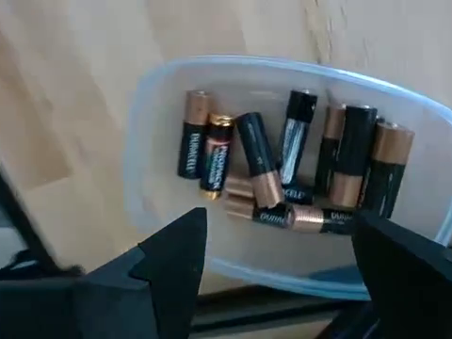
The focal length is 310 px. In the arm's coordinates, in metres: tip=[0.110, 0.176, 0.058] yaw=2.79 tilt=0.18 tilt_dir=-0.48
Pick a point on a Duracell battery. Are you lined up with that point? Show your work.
Duracell battery: pixel (264, 174)
Spot straight below the gripper: (296, 168)
Error right in the picture ≈ -0.016 m
Error up in the picture ≈ -0.003 m
Picture right, in the arm's axes = (cos(yaw), sin(yaw)) = (cos(2.79), sin(2.79)) = (-0.939, 0.344)
Picture up, in the arm's axes = (-sin(yaw), cos(yaw)) = (-0.344, -0.939)
Move = error right × picture right + error up × picture up = -0.016 × (-0.939, 0.344) + (-0.003) × (-0.344, -0.939) = (0.016, -0.003) m
Target = tip + move = (0.110, 0.176) + (0.016, -0.003) = (0.126, 0.173) m
Distance to move = √(0.016² + (-0.003)²) = 0.016 m
Lined up (within 0.02 m)? 0.016 < 0.02, so yes
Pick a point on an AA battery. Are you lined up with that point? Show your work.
AA battery: pixel (199, 100)
Spot straight below the gripper: (296, 168)
Error right in the picture ≈ -0.053 m
Error up in the picture ≈ 0.034 m
Picture right, in the arm's axes = (cos(yaw), sin(yaw)) = (cos(2.79), sin(2.79)) = (-0.939, 0.344)
Picture up, in the arm's axes = (-sin(yaw), cos(yaw)) = (-0.344, -0.939)
Move = error right × picture right + error up × picture up = -0.053 × (-0.939, 0.344) + 0.034 × (-0.344, -0.939) = (0.038, -0.050) m
Target = tip + move = (0.110, 0.176) + (0.038, -0.050) = (0.148, 0.126) m
Distance to move = √(0.038² + (-0.050)²) = 0.063 m
Lined up (within 0.02 m)? 0.063 ≥ 0.02, so no
